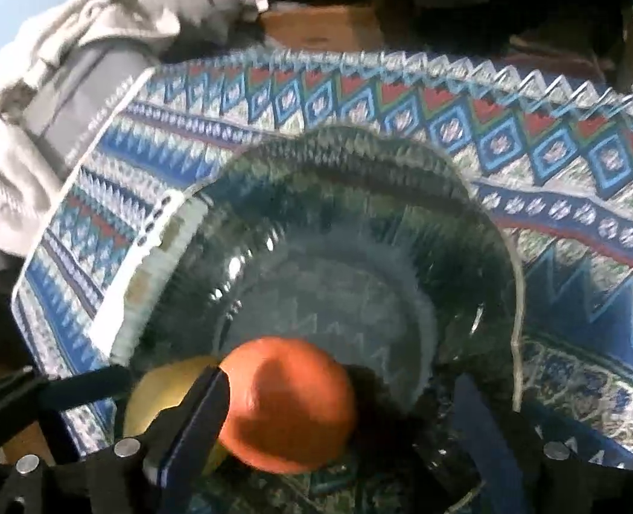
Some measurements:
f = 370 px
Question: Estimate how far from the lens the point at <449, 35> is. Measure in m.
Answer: Approx. 0.599 m

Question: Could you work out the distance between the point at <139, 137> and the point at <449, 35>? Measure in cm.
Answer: Approx. 58.2 cm

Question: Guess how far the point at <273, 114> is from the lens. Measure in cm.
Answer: Approx. 30.5 cm

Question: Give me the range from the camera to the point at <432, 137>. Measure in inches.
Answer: Approx. 8.9 in

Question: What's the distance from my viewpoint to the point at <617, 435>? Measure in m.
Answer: Approx. 0.106 m

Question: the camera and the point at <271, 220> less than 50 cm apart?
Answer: Yes

